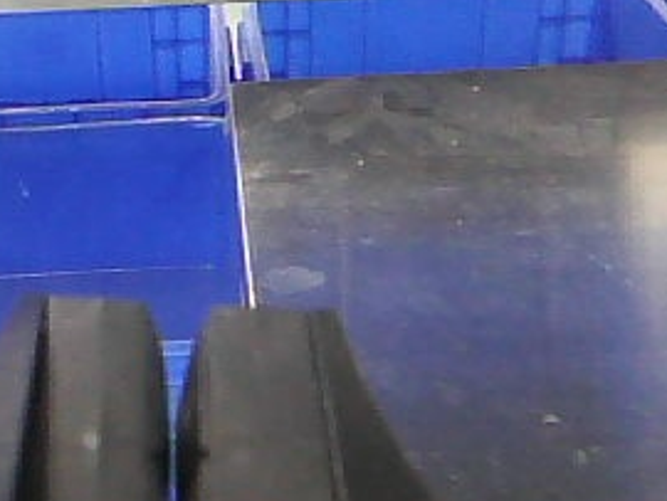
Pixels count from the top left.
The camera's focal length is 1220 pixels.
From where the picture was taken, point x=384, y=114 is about 0.595 m away.
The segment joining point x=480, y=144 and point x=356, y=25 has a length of 0.785 m.
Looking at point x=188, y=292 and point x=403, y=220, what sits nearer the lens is point x=403, y=220.
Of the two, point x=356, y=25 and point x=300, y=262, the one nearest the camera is point x=300, y=262.
